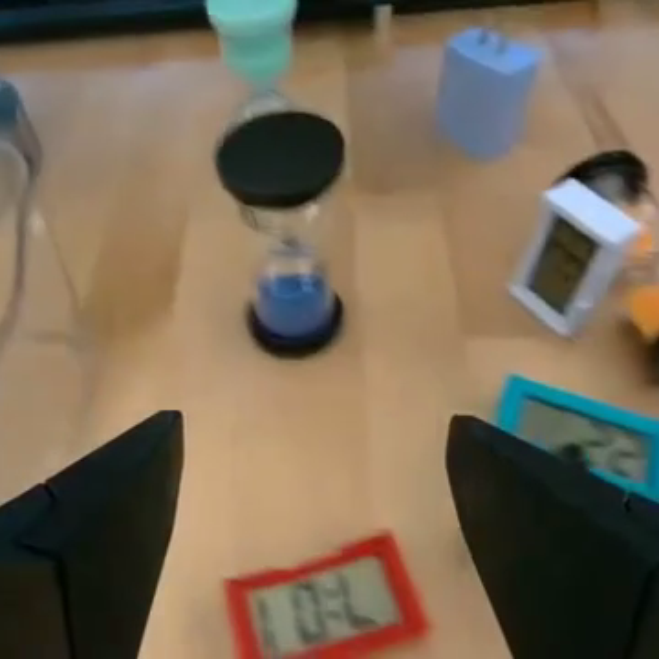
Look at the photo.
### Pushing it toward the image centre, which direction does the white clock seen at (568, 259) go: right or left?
left

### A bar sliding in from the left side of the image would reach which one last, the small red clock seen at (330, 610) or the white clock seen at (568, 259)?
the white clock

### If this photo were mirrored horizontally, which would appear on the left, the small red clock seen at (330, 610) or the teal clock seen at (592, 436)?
the teal clock

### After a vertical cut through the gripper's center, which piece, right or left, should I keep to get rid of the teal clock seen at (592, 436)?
left

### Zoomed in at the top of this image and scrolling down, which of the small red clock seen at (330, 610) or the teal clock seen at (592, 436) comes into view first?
the teal clock

